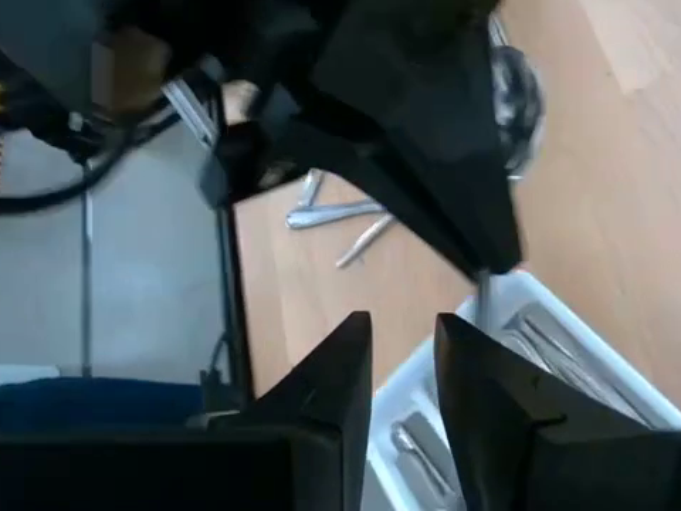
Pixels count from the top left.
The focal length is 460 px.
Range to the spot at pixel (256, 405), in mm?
62 mm
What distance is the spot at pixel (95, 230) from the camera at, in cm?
227.4 cm
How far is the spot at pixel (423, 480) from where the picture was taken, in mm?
333 mm
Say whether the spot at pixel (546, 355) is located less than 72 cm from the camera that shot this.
yes
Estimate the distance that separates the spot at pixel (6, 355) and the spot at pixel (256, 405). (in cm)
307.0 cm
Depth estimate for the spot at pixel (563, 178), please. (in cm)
32.8 cm
